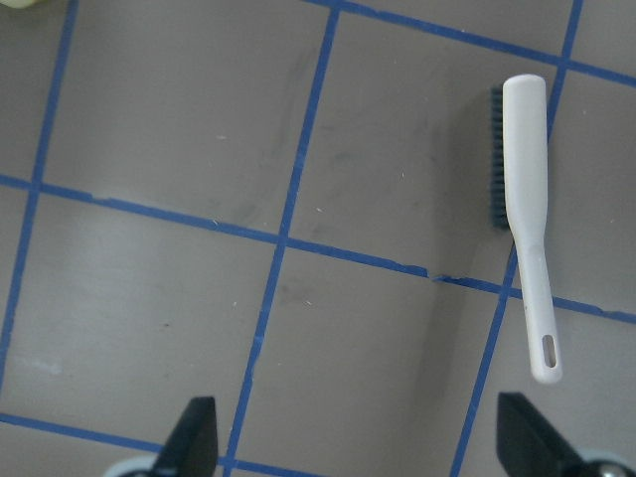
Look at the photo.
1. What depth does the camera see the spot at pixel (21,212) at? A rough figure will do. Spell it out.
Forty-five centimetres
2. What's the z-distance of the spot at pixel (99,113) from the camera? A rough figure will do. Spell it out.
Forty-four centimetres
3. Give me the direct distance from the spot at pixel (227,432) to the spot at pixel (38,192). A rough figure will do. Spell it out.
Thirty-one centimetres
